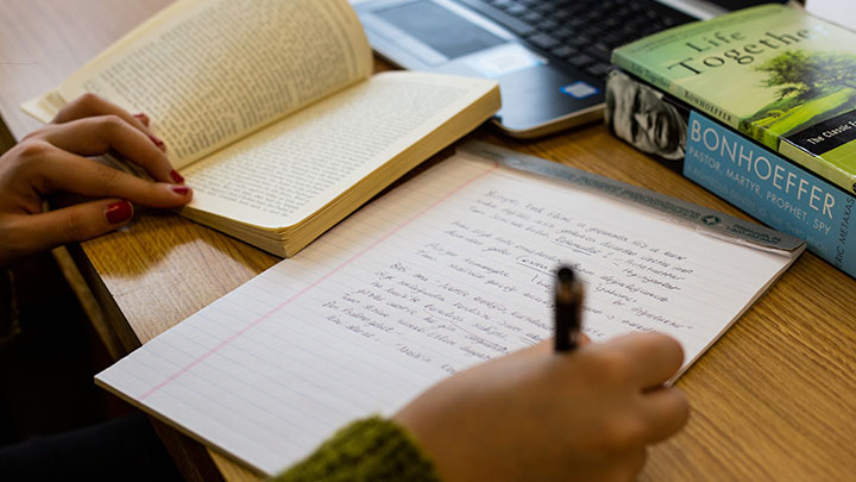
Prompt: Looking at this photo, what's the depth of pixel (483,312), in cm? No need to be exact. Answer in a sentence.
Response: Pixel (483,312) has a depth from the camera of 49 cm.

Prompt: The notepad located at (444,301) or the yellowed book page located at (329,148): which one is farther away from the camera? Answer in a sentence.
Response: Between the notepad located at (444,301) and the yellowed book page located at (329,148), the greater distance from the camera belongs to the yellowed book page.

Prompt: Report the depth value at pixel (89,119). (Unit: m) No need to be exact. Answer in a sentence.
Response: Pixel (89,119) appears at a camera distance of 0.58 m.

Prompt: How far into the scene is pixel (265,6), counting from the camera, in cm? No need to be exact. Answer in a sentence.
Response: Pixel (265,6) lies at roughly 66 cm from the camera.

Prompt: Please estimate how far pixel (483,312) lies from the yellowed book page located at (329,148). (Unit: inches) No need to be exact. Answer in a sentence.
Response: A string stretched from pixel (483,312) to the yellowed book page located at (329,148) would measure 6 in.

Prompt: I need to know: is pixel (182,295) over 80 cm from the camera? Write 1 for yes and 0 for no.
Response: 0

